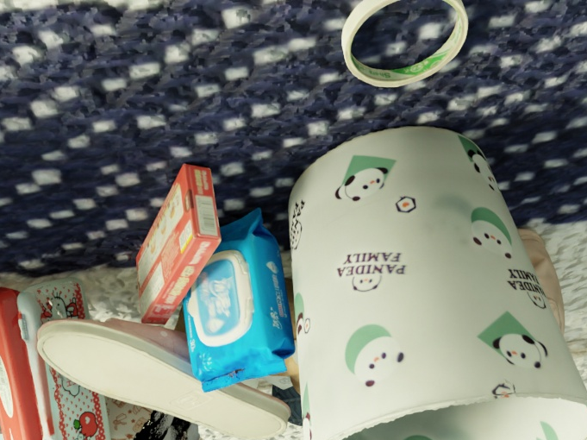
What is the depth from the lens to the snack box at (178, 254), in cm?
70.4
